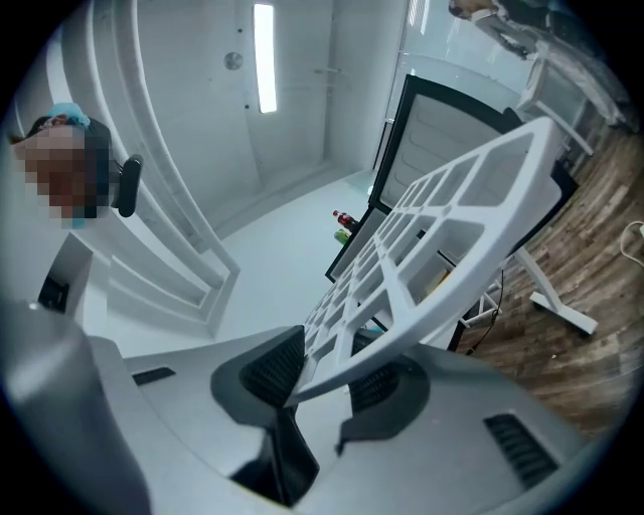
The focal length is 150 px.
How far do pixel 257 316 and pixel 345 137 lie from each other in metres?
2.871

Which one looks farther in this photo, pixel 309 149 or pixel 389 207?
pixel 309 149

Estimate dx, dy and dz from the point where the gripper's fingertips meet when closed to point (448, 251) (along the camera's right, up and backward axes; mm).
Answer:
(375, 64, -272)

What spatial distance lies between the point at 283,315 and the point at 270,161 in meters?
2.170

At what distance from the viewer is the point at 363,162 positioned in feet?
7.654

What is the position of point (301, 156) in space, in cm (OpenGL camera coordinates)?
(-39.0, 173.0, -236.9)

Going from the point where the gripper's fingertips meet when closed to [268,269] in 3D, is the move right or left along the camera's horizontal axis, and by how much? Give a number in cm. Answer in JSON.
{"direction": "left", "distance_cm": 50.1}

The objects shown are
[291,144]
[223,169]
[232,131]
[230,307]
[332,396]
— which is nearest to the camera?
[332,396]

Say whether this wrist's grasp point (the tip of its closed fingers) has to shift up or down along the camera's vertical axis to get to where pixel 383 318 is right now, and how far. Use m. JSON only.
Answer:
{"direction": "down", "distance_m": 0.230}

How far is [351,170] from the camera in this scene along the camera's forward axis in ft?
8.466

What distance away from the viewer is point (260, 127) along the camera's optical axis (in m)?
1.573

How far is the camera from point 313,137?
7.316 ft

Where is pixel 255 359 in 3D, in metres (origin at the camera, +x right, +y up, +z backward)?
(-0.033, -0.050, -0.061)

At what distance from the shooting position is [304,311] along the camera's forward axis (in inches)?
44.96

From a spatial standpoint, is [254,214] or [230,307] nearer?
[230,307]

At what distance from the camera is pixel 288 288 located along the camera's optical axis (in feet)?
4.089

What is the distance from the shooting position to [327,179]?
7.918ft

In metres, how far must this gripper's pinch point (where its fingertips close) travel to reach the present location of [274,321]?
1.153

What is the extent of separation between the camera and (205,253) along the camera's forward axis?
1431mm

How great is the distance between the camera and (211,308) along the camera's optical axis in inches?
44.34

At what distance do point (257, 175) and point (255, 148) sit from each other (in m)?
0.389

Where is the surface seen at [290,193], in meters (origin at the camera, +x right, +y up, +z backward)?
(-0.505, 0.938, -2.180)

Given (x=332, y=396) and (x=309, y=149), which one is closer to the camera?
(x=332, y=396)

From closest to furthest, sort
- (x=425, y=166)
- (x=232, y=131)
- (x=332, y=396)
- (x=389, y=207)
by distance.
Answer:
(x=425, y=166) < (x=389, y=207) < (x=332, y=396) < (x=232, y=131)

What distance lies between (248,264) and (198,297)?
555 mm

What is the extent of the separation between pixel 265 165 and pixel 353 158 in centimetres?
149.9

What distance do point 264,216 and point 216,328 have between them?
1278 mm
